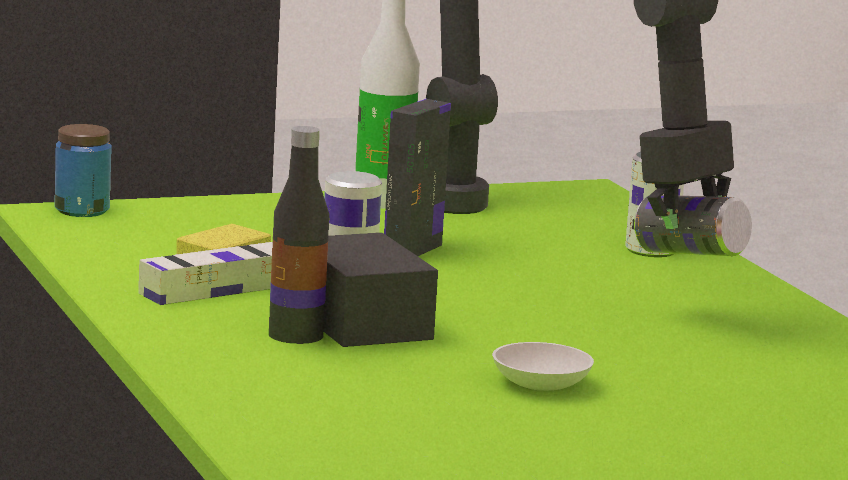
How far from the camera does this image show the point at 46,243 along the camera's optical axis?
123.96 inches

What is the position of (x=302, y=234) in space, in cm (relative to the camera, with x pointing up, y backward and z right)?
(0.6, -279.7, -13.0)

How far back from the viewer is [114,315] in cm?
288.9

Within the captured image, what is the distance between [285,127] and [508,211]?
4412mm

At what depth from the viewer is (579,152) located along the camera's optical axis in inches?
303.30

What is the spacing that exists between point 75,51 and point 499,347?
5.521 feet

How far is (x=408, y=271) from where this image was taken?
2837 millimetres

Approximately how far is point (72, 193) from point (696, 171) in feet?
2.674

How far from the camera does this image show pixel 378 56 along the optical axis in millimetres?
3353

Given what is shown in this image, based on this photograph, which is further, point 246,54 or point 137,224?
point 246,54

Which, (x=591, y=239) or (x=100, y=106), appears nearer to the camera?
(x=591, y=239)

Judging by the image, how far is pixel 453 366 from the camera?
109.70 inches

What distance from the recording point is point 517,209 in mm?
3433

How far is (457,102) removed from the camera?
3.352m

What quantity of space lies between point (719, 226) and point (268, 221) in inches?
25.97

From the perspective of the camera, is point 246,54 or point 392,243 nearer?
point 392,243

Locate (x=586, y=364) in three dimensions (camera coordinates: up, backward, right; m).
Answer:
(-0.131, -2.751, 0.171)
